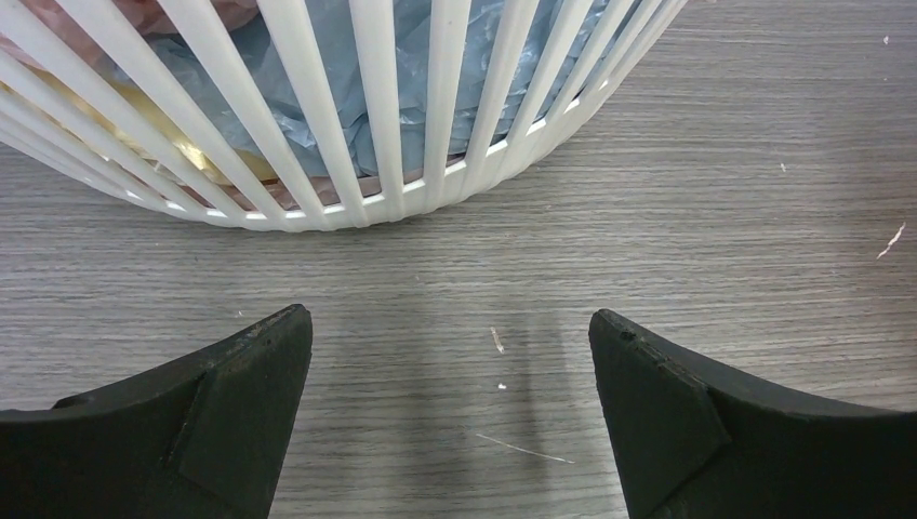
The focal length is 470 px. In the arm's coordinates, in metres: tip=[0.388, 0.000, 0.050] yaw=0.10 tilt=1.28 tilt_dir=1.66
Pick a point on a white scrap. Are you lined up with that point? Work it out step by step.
White scrap: pixel (895, 237)
Going straight down, the gripper lands at: (447, 344)
Offset right in the picture: about 0.202 m
Offset up in the picture: about 0.050 m
Picture right, in the arm's axes = (cos(yaw), sin(yaw)) = (cos(0.10), sin(0.10)) = (0.995, 0.100)
Picture up, in the arm's axes = (-sin(yaw), cos(yaw)) = (-0.100, 0.995)
Move = offset right * picture right + offset up * picture up = 0.202 * (0.995, 0.100) + 0.050 * (-0.100, 0.995) = (0.196, 0.070) m
Goal = tip + move = (0.388, 0.000) + (0.196, 0.070) = (0.584, 0.070) m
Distance to move = sqrt(0.196^2 + 0.070^2) = 0.208 m
Lined up (within 0.02 m)? 0.208 >= 0.02, so no
